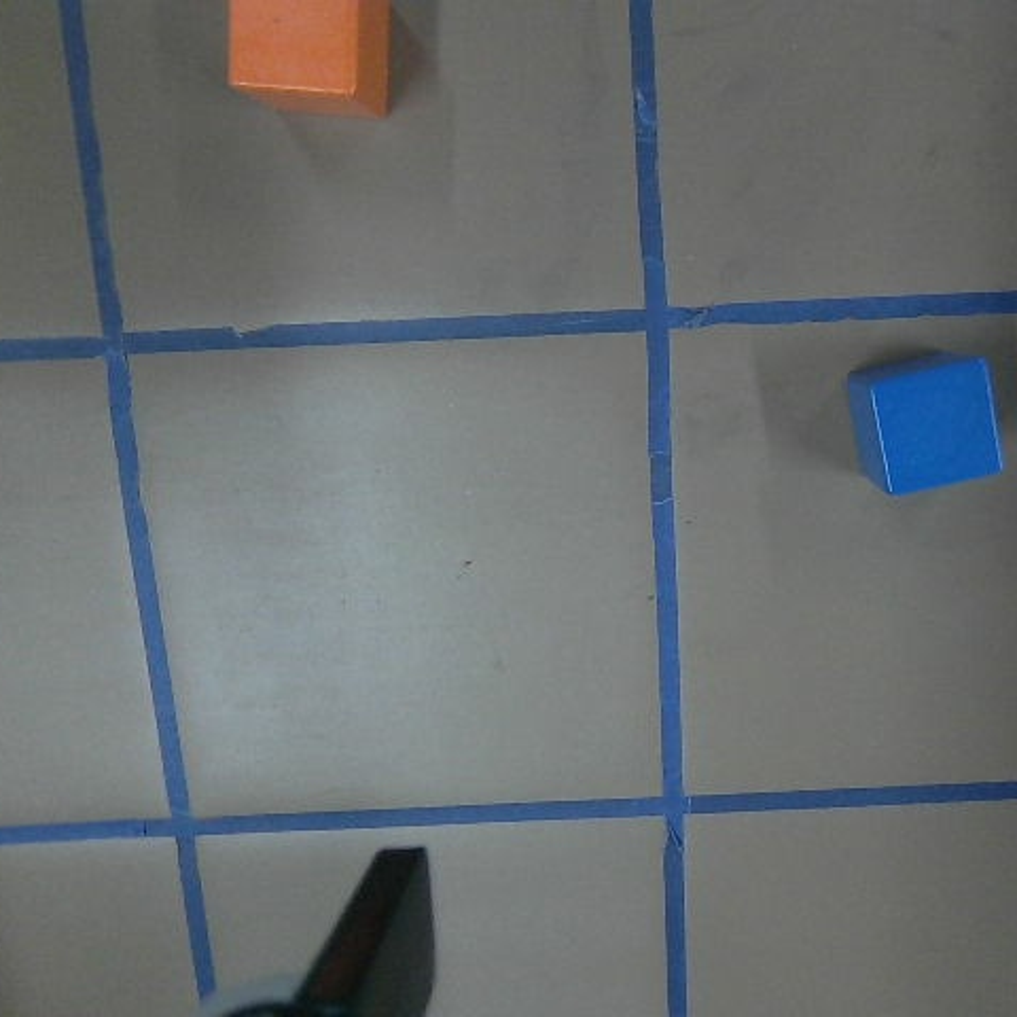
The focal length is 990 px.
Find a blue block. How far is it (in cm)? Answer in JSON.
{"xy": [926, 429], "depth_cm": 40.7}
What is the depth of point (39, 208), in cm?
43.3
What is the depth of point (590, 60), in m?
0.424
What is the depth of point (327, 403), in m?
0.452
